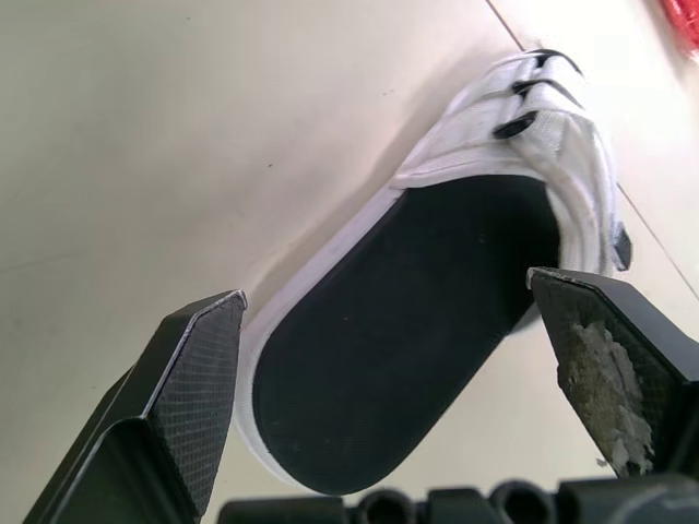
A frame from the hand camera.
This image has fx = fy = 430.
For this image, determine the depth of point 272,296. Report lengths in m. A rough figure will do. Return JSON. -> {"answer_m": 0.15}
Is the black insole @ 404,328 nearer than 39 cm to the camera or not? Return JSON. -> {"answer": true}
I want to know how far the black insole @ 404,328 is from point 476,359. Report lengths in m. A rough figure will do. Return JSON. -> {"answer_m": 0.04}
